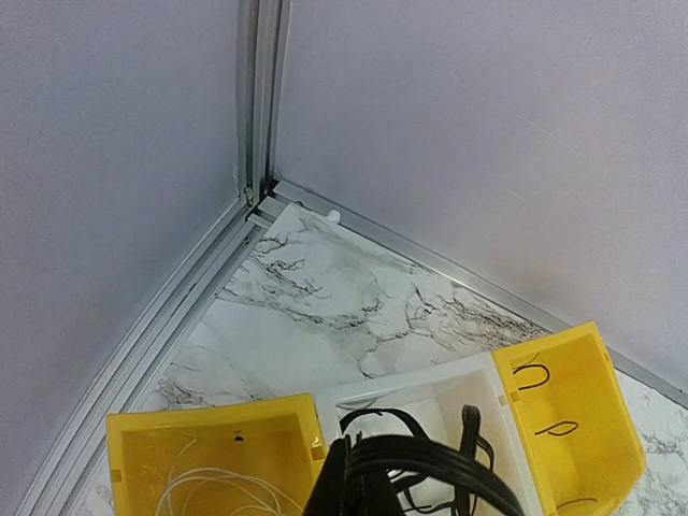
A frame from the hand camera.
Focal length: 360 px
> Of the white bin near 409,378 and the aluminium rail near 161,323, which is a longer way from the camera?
The aluminium rail.
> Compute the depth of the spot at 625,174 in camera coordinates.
22.1 cm.
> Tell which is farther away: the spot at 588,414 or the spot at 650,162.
The spot at 588,414.
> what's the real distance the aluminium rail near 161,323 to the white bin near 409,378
22.4 cm.
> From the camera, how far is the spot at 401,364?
29.4 cm.
